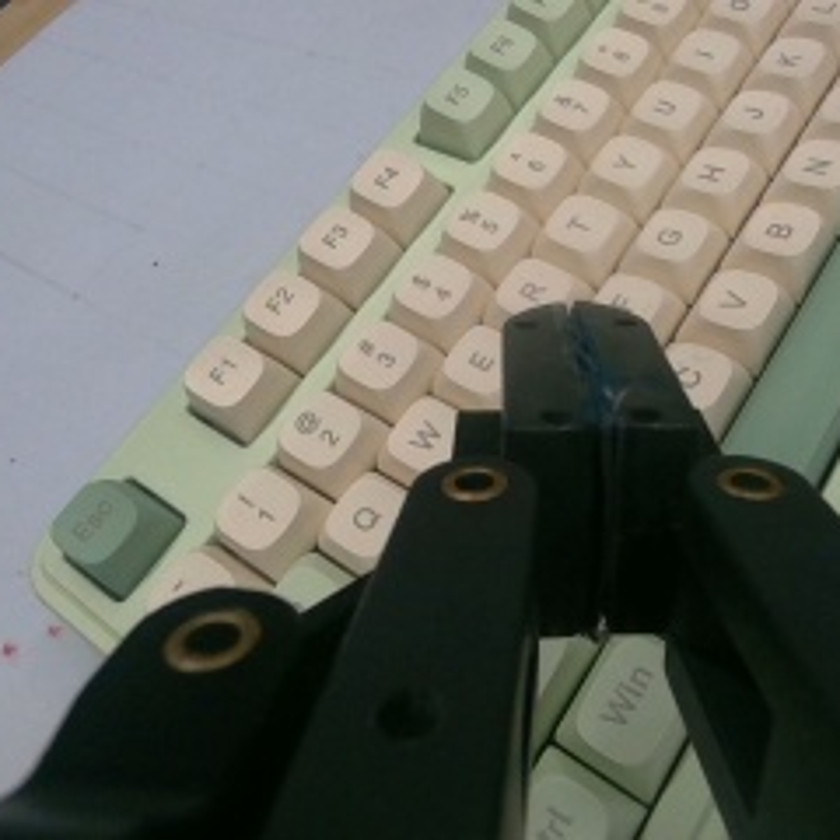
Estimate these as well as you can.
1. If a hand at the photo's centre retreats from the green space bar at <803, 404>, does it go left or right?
Left.
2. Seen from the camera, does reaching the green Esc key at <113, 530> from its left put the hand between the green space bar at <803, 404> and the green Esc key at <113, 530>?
No.
